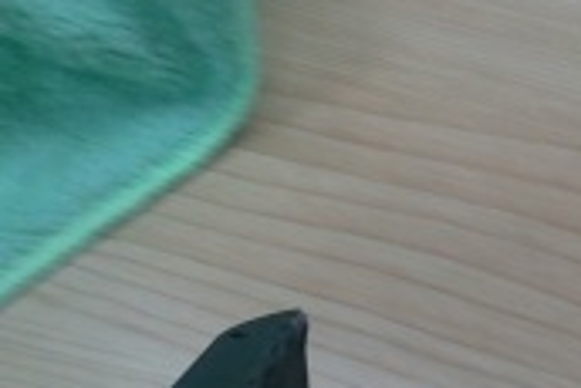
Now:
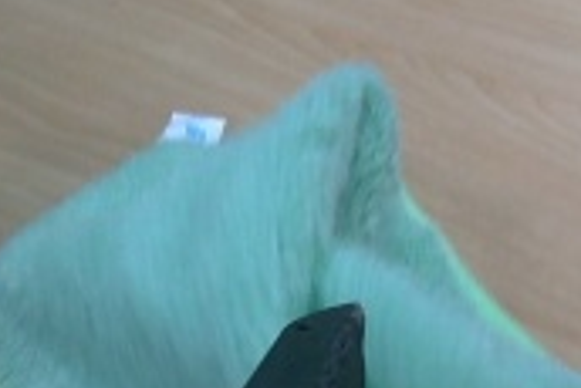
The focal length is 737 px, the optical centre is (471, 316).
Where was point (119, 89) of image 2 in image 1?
out of view
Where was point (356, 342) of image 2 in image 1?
on the gripper
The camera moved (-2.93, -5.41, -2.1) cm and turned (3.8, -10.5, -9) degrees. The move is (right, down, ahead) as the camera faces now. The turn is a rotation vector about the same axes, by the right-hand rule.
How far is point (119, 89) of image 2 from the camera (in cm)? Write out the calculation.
Match in image 1: out of view, so can't triangulate
Depth by eye ≈ 32.8 cm
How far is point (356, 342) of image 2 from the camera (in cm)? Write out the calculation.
Match in image 1: it moves with the camera, so can't triangulate
Depth by eye ≈ 9.4 cm
